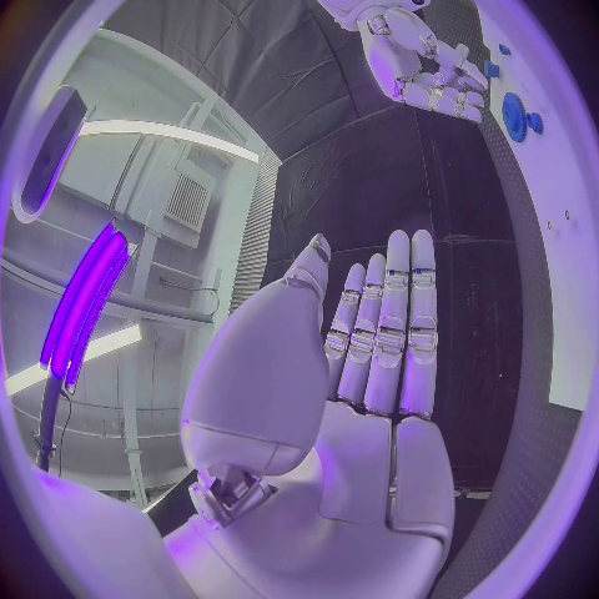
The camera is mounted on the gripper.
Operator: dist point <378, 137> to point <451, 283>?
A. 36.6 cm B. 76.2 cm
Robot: B. 76.2 cm
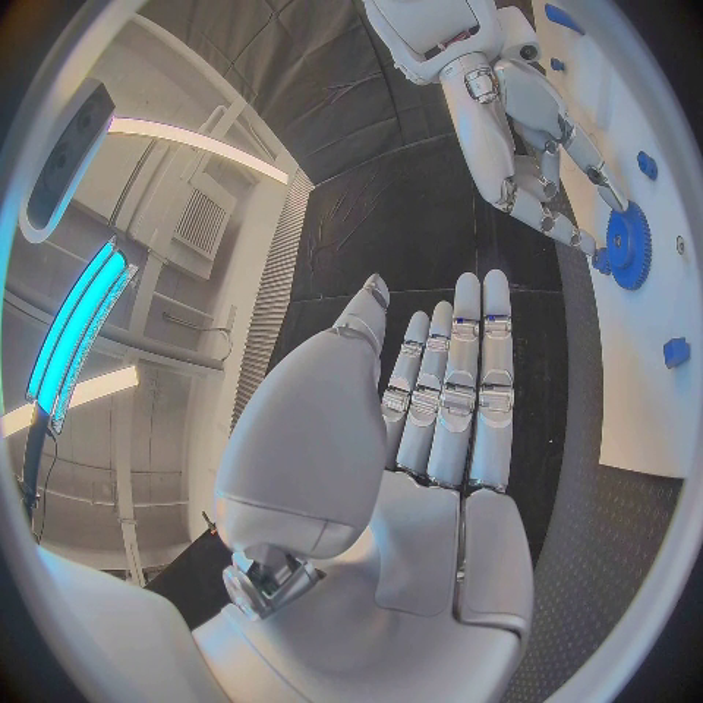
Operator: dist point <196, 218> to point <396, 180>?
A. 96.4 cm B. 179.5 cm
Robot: B. 179.5 cm
